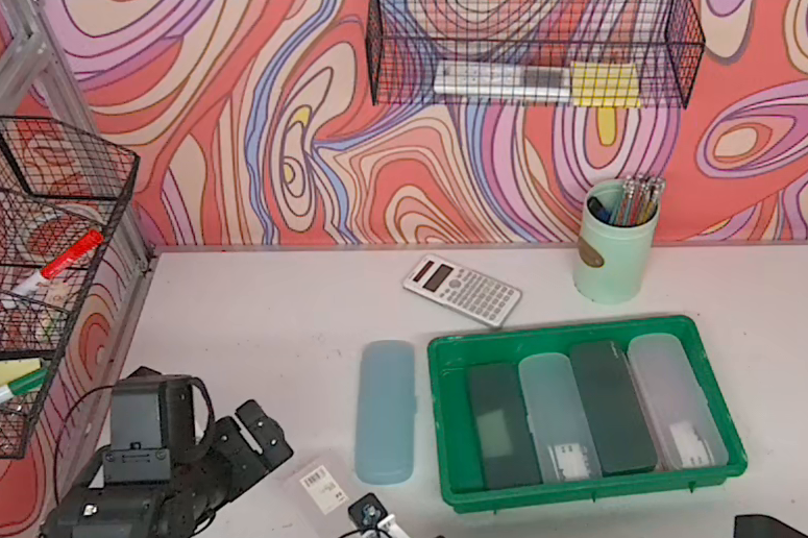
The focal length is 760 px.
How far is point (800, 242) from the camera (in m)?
1.271
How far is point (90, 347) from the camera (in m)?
1.125
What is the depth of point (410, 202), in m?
1.206
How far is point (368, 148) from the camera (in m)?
1.132
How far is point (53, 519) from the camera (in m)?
0.511
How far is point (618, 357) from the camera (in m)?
1.035
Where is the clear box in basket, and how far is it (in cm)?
(534, 80), 83.7 cm
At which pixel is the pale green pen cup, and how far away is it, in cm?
(613, 263), 109.9 cm
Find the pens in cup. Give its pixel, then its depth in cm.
(639, 196), 106.2 cm
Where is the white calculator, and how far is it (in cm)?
(484, 298), 115.0 cm
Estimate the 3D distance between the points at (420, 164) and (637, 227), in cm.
33.8
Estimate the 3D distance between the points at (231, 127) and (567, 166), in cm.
49.7
